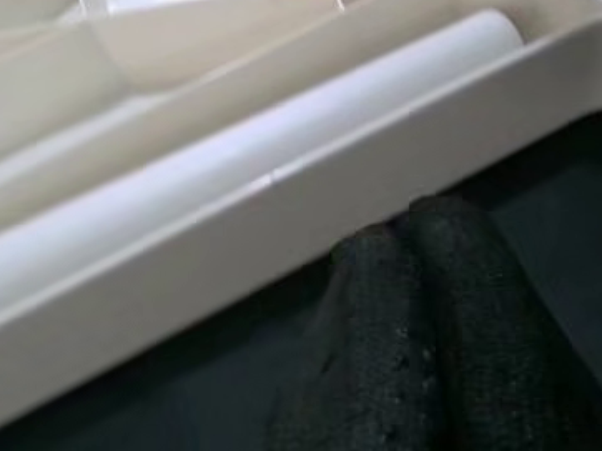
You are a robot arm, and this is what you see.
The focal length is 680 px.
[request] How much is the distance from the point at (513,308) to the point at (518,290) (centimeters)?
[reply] 0.4
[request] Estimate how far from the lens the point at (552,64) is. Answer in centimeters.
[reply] 16.2
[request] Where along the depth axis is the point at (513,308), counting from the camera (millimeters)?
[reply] 66
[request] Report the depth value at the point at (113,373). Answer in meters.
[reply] 0.183
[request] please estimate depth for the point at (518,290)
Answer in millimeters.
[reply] 69
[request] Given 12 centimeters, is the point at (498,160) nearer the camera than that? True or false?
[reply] False
